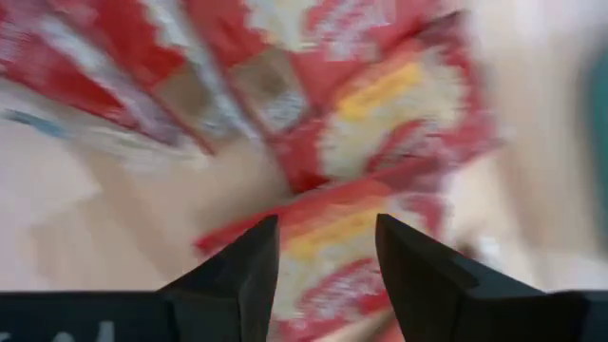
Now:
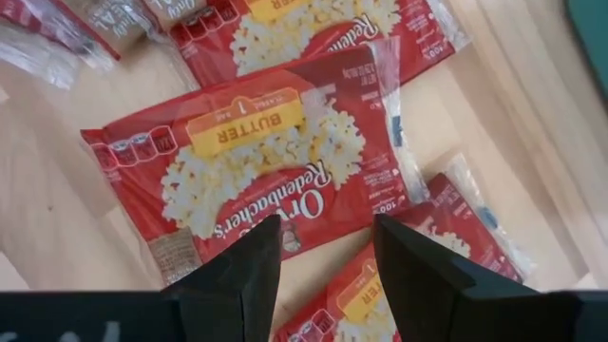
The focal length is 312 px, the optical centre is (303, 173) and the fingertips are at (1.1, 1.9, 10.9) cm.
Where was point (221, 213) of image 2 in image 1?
[302, 299]
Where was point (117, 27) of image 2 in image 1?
[218, 129]
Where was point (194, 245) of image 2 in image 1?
[275, 326]
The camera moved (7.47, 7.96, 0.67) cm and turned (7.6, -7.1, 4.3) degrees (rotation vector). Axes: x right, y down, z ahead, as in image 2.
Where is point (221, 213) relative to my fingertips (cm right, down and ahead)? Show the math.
Match in image 1: (302, 299)
Lens distortion: small
With the camera's turn undone = (302, 299) rotated by (-7.6, 7.1, -4.3) degrees = (354, 350)
Parallax in y = 350 − 213 = 137 px
Pixels from centre = 350 − 173 = 177 px
Depth = (focal length × move down − pixels from centre × move ahead) ÷ parallax = (312 × 7.96 − 177 × 0.67) ÷ 137 = (2483.52 − 118.59) ÷ 137 = 2364.93 ÷ 137 = 17.3 cm
Right of the camera = (x − centre x) × depth ÷ focal length = (221 − 303) × 17.3 ÷ 312 = -4.5 cm
Down from the camera = (y − centre y) × depth ÷ focal length = (213 − 173) × 17.3 ÷ 312 = 2.2 cm
Offset = (right, down, depth) − fingertips = (-4.5, 2.2, 17.3) − (1.1, 1.9, 10.9) = (-5.6, 0.3, 6.4) cm
Would the fingertips close on that exact spot? no
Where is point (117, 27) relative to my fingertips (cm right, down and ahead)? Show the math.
Match in image 1: (218, 129)
Lens distortion: small
With the camera's turn undone = (218, 129) rotated by (-7.6, 7.1, -4.3) degrees = (258, 176)
Parallax in y = 176 − 27 = 149 px
Pixels from centre = 176 − 173 = 3 px
Depth = (focal length × move down − pixels from centre × move ahead) ÷ parallax = (312 × 7.96 − 3 × 0.67) ÷ 149 = (2483.52 − 2.01) ÷ 149 = 2481.51 ÷ 149 = 16.7 cm
Right of the camera ≈ -10.2 cm
Down from the camera ≈ -7.9 cm
Offset = (right, down, depth) − fingertips = (-10.2, -7.9, 16.7) − (1.1, 1.9, 10.9) = (-11.3, -9.8, 5.8) cm
Would the fingertips close on that exact spot? no
